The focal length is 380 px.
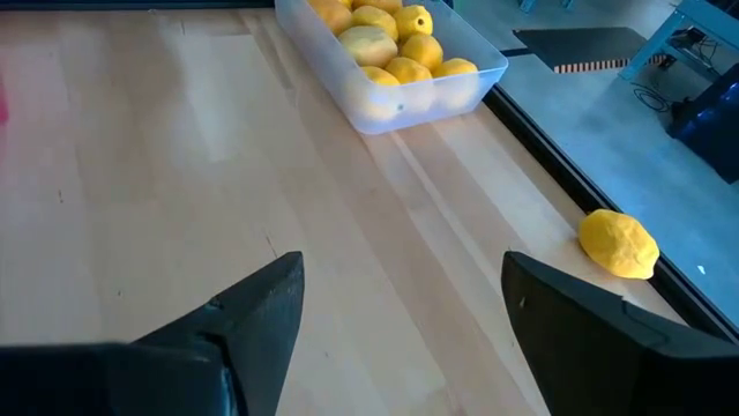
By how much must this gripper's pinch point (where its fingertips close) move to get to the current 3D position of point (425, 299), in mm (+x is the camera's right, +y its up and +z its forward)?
(33, -54, 182)

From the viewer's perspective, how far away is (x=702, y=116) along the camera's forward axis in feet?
7.550

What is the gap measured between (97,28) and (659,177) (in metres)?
2.504

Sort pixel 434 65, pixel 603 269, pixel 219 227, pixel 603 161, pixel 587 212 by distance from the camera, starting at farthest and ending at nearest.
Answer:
1. pixel 603 161
2. pixel 434 65
3. pixel 587 212
4. pixel 603 269
5. pixel 219 227

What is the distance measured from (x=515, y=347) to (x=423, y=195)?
0.149 meters

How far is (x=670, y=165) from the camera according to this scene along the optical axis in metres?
2.140

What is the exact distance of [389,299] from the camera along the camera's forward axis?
0.284 metres

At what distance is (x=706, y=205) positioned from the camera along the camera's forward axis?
199.0cm

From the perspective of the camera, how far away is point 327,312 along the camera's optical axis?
267 mm

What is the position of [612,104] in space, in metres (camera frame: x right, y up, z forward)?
(1.585, 0.662, 2.424)

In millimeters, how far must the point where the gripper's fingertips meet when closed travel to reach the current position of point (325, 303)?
175

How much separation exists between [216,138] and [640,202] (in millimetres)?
2138

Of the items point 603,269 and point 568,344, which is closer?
point 568,344

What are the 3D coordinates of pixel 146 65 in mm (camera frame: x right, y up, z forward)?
(-225, 142, 376)

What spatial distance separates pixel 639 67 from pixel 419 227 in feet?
10.985

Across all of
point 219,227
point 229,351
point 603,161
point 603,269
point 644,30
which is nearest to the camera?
point 229,351

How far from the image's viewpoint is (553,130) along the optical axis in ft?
6.827

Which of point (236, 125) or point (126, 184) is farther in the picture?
point (236, 125)

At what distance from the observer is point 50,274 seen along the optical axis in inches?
9.43

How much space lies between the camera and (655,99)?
2.610 meters

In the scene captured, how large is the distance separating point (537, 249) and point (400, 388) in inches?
7.41

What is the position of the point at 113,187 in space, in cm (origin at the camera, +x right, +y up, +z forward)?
(-19.6, 1.4, 28.7)

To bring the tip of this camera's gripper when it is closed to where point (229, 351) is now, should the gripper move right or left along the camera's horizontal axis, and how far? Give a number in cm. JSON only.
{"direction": "left", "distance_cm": 3.4}

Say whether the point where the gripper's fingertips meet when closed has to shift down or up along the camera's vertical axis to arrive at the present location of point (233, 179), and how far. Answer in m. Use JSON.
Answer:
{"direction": "up", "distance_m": 0.041}

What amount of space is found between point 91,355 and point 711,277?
2266 millimetres

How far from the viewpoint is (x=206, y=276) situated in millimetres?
262
